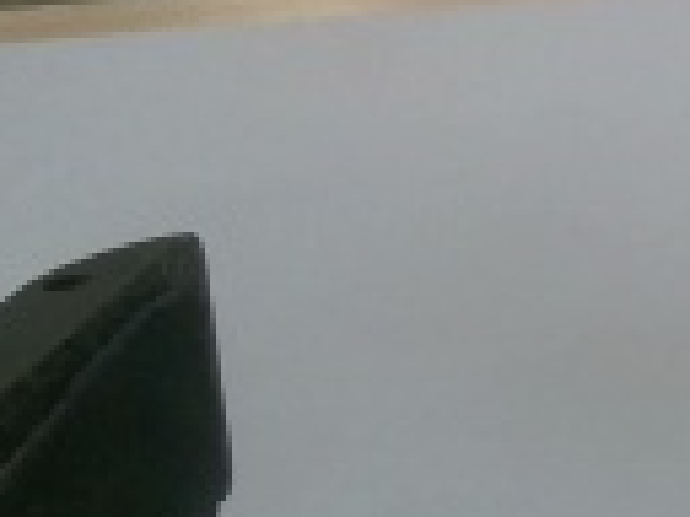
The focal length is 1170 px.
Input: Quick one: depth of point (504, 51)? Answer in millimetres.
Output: 410
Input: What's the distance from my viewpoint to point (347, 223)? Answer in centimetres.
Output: 32.0
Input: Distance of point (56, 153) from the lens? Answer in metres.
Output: 0.360
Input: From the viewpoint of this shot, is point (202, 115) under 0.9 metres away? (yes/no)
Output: Yes.
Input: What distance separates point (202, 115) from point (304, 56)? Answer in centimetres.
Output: 5.1
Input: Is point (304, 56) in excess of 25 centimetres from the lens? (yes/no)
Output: Yes.
